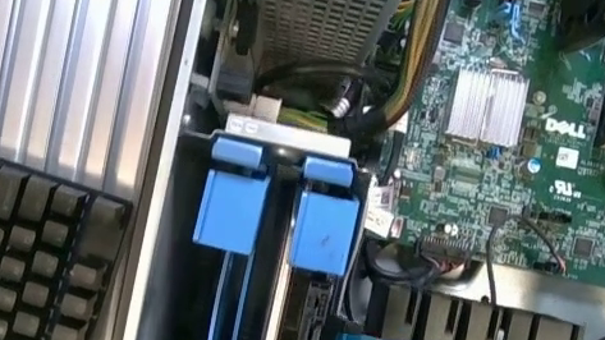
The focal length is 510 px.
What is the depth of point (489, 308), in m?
0.24
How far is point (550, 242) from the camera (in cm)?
31.8
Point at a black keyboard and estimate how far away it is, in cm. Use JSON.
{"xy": [1, 285], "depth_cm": 30.5}
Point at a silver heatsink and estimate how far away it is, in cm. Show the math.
Position in the image: (487, 104)
Endpoints: (452, 100), (524, 113)
Size in the image = sqrt((524 - 452)^2 + (113 - 100)^2) = 73 px
True size ≈ 4.4 cm
Distance from the camera = focal length * true size / size in the image = 510 * 4.4 / 73 = 30.7 cm
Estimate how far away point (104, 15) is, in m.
0.34
